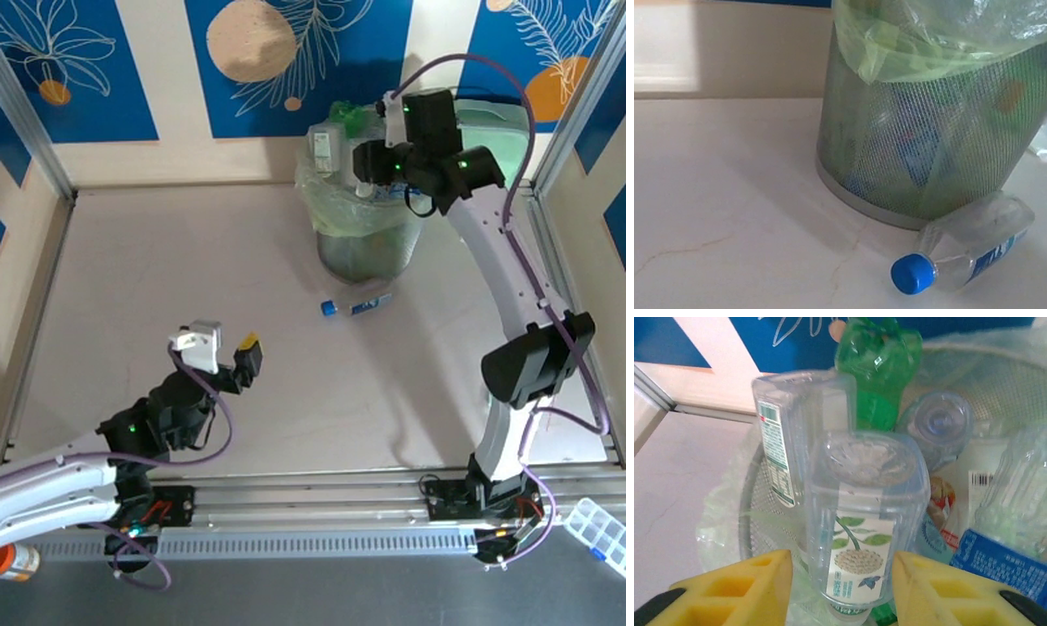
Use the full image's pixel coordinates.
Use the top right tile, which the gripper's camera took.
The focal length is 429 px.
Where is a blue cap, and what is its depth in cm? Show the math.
Location: (912, 274)
Opposite edges: (894, 283), (932, 264)
Apparent size = sqrt((932 - 894)**2 + (283 - 264)**2) = 42 px
Actual size ~ 3.4 cm
Distance from the camera = focal length * actual size / apparent size = 429 * 3.4 / 42 = 34.7 cm
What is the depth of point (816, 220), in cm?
42.9
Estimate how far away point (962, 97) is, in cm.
34.3
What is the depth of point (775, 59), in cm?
63.6
